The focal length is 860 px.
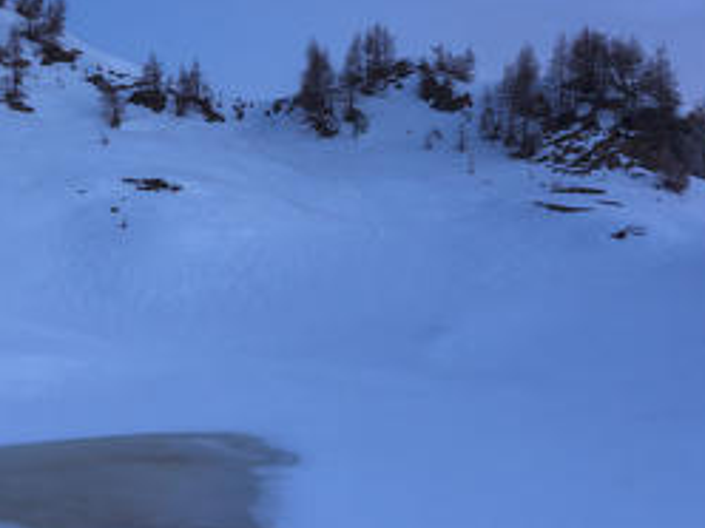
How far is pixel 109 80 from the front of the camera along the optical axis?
2809 inches

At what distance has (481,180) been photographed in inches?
2223

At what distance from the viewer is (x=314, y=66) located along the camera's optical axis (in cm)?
7325

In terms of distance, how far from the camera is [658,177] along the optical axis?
186 feet

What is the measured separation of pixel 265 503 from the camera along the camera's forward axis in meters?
15.7

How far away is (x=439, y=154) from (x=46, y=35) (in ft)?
126

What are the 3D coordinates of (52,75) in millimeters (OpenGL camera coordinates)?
(-24712, 15715, -68049)

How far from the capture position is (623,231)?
42.2m

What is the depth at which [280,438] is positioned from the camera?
67.6 ft

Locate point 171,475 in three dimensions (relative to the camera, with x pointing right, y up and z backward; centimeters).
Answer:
(-367, -432, -1698)

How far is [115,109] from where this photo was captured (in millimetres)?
62149

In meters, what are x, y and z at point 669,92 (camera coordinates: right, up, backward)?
(23.45, 13.01, -71.39)

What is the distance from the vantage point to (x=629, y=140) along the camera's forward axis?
203ft
